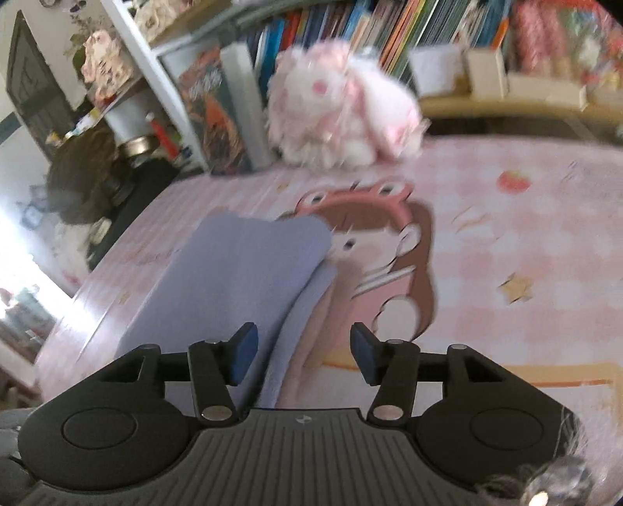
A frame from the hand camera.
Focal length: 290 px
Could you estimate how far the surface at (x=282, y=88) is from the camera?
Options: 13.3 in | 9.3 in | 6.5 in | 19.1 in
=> 13.3 in
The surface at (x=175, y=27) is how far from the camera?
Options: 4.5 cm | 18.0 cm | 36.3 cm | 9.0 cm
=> 36.3 cm
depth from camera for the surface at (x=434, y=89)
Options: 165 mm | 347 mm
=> 347 mm
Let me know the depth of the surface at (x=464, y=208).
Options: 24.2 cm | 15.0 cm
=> 24.2 cm
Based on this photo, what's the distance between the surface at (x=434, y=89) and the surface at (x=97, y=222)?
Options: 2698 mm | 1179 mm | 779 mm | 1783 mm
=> 779 mm
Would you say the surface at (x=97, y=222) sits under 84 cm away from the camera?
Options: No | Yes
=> Yes
